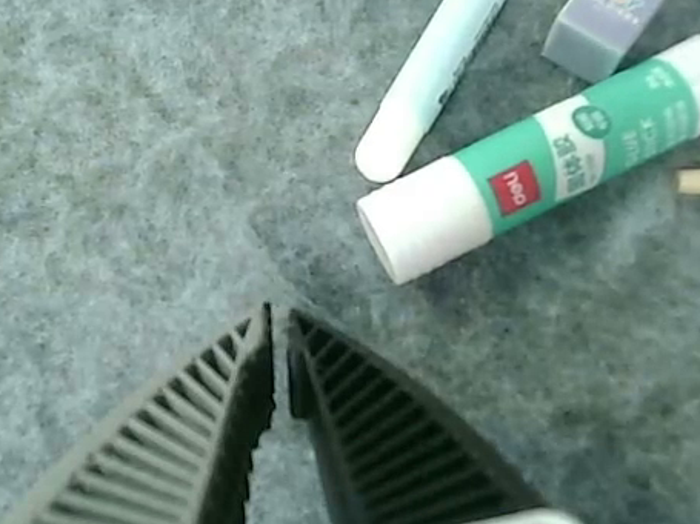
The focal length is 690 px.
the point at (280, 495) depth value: 14.9 centimetres
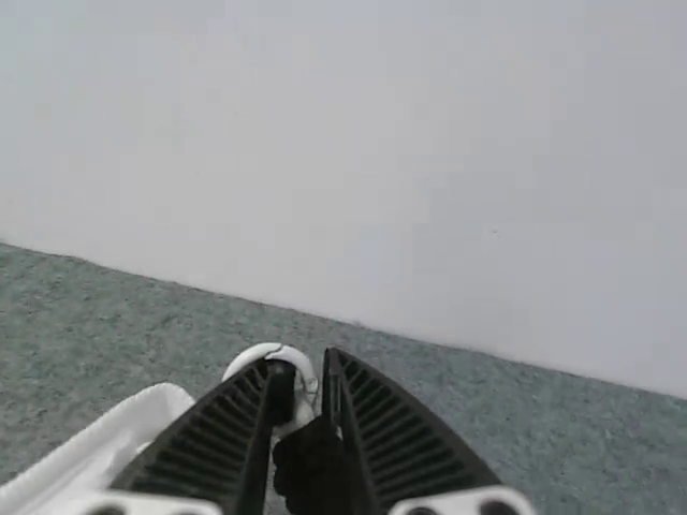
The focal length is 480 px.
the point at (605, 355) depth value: 45.7 centimetres
